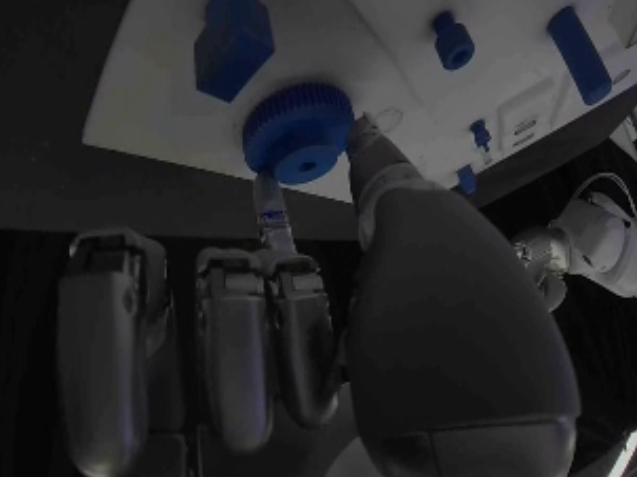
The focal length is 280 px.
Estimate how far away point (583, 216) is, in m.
0.356
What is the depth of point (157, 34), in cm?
7.4
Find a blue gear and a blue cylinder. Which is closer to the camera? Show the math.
Blue gear: at (300, 131), depth: about 12.6 cm
Blue cylinder: at (570, 30), depth: about 9.6 cm
Compare the depths: 9.6 < 12.6
Closer: blue cylinder
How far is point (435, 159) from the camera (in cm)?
26.6
